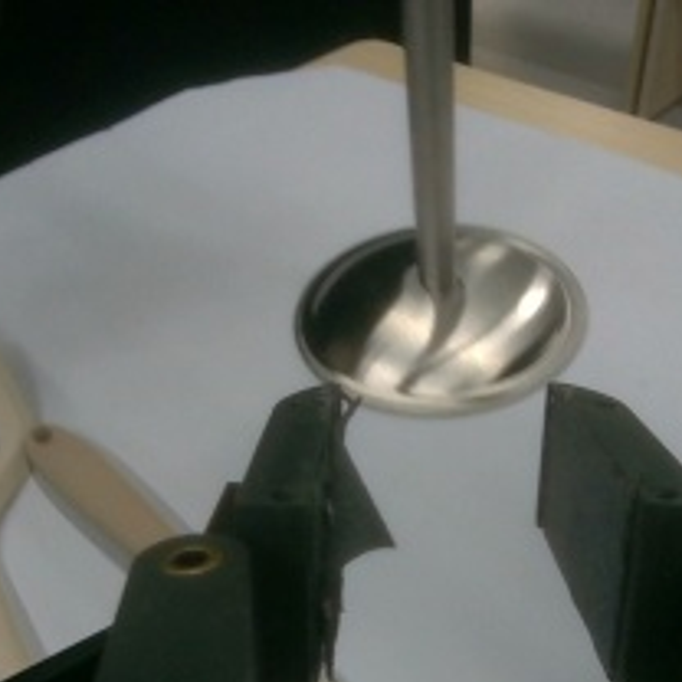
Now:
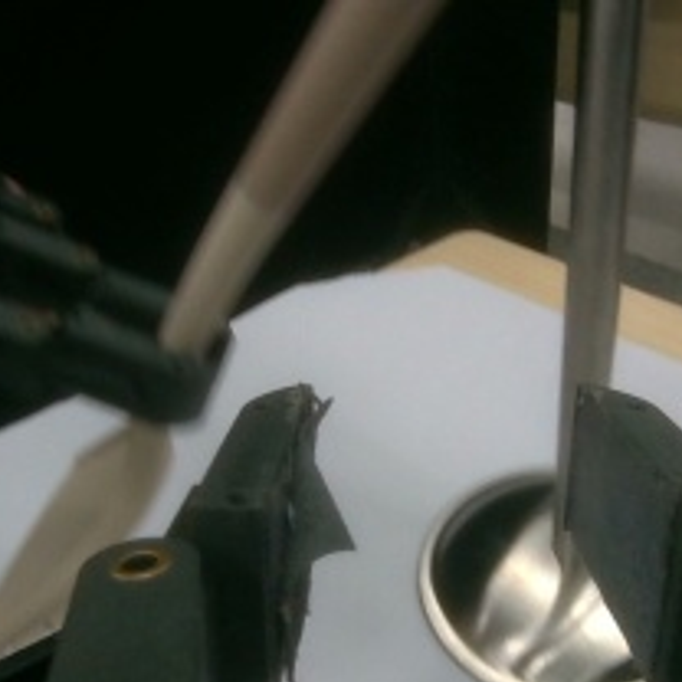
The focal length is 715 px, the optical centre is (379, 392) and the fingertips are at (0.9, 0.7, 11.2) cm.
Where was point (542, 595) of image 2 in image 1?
[419, 334]
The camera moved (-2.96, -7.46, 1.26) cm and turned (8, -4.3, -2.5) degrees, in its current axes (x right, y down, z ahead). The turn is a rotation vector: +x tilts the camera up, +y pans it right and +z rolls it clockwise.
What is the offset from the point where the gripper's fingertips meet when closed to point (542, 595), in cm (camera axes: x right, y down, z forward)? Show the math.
Same point in image 1: (419, 334)
Lens distortion: small
Corrected for the turn = (419, 334) rotated by (-8, 4.3, 2.5) degrees = (473, 437)
Shift in y = 437 - 595 = -158 px
Pixels from centre = 437 - 392 = 45 px
Depth = (focal length * move down - pixels from centre * move ahead) / shift = (715 * (-7.46) - 45 * 1.26) / (-158) = (-5333.9 - 56.7) / (-158) = -5390.6 / (-158) = 34.1 cm
Right of the camera = (x - centre x) * depth / focal length = (542 - 379) * 34.1 / 715 = 7.8 cm
Down from the camera = (y - centre y) * depth / focal length = (595 - 392) * 34.1 / 715 = 9.7 cm
Offset = (right, down, depth) - fingertips = (7.8, 9.7, 34.1) - (0.9, 0.7, 11.2) = (6.9, 9.0, 22.9) cm
Would the fingertips close on that exact spot? no
